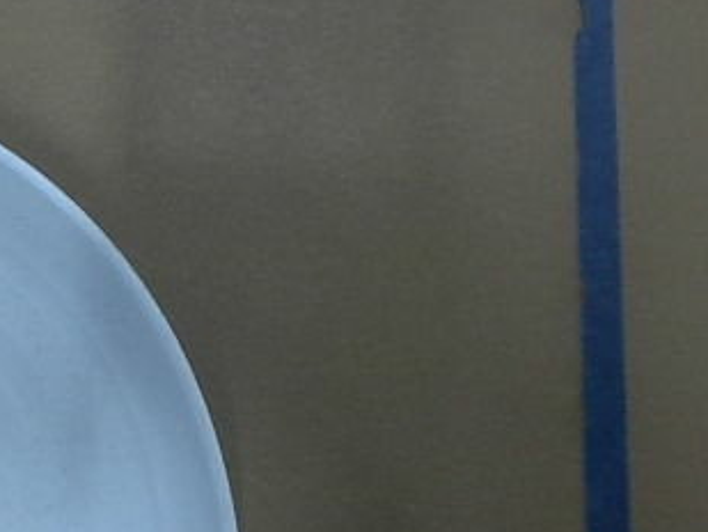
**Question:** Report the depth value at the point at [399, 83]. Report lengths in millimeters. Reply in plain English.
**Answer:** The depth of the point at [399, 83] is 266 mm.

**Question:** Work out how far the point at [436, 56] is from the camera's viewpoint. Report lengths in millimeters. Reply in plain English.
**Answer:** Relative to the camera, the point at [436, 56] sits at a depth of 268 mm.

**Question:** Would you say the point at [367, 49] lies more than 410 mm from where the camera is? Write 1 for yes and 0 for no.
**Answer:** 0

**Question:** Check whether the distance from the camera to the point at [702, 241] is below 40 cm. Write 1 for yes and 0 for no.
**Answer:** 1

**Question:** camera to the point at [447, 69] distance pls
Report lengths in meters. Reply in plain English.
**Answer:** The estimated depth of the point at [447, 69] from the camera is 0.268 m.

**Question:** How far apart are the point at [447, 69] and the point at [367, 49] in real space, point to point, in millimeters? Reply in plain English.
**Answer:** The distance of the point at [447, 69] from the point at [367, 49] is about 21 mm.

